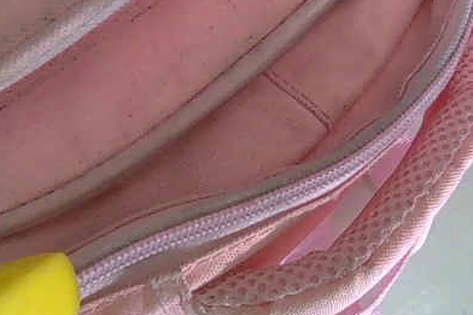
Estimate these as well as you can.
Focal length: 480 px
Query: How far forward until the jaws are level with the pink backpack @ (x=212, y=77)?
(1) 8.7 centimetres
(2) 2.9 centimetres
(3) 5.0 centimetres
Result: (3)
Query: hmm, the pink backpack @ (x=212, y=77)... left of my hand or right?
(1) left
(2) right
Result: (1)
